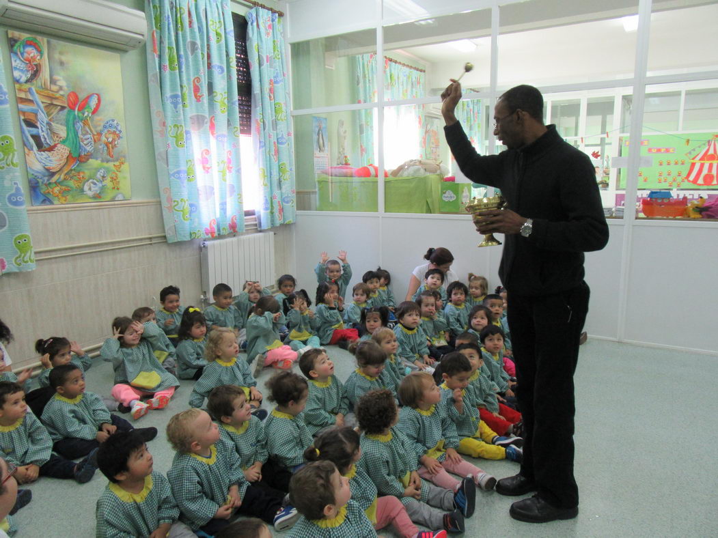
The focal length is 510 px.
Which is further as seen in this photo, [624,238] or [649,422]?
[624,238]

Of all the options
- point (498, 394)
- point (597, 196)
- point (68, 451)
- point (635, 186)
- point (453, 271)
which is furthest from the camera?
point (453, 271)

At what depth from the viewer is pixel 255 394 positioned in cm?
266

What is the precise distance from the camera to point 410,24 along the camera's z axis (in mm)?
4672

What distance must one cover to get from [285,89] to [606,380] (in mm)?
3992

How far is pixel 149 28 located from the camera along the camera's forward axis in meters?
3.96

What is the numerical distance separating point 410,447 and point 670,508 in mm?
1052

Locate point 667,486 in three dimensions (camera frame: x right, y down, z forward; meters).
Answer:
(1.31, 0.92, 2.17)

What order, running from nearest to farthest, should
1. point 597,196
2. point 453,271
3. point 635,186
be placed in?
point 597,196 → point 635,186 → point 453,271

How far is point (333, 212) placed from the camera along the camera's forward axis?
5.28 m

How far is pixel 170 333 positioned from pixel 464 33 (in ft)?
11.4

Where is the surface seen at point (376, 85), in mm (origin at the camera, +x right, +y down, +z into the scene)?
(163, -1755, 4875)

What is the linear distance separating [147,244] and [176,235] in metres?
0.24

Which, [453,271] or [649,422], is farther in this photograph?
[453,271]

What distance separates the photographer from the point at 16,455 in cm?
221

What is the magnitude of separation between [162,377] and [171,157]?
1.87 m

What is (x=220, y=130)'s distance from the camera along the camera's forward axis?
4.50 meters

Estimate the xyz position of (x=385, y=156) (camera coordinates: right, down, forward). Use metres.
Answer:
(0.26, -1.09, 4.94)

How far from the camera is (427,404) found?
2.21 m

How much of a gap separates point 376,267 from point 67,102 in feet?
9.62

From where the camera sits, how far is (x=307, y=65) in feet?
17.3

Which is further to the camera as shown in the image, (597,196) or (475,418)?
(475,418)

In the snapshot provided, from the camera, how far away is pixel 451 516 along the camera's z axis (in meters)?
1.86
